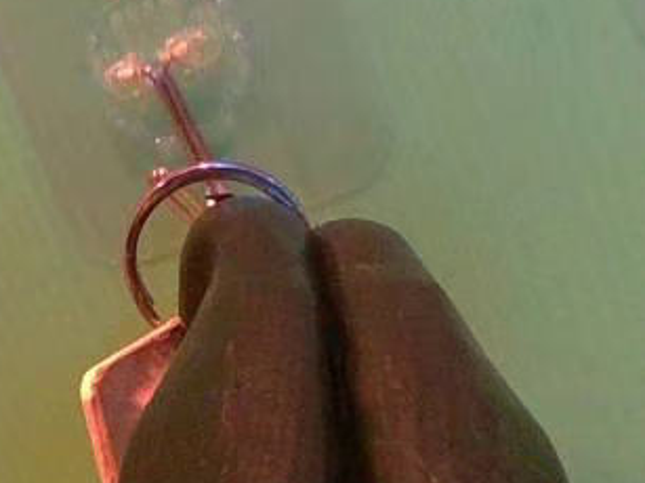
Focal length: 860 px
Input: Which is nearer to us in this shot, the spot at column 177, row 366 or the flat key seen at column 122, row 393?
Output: spot at column 177, row 366
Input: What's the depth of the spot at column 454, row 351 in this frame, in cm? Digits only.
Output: 7.2
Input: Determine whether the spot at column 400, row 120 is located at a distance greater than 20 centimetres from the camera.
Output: nope
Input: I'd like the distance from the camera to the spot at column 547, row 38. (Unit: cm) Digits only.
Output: 13.3
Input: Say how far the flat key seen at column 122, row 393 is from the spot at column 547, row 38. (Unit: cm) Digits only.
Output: 8.2
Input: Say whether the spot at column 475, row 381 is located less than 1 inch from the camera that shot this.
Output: nope
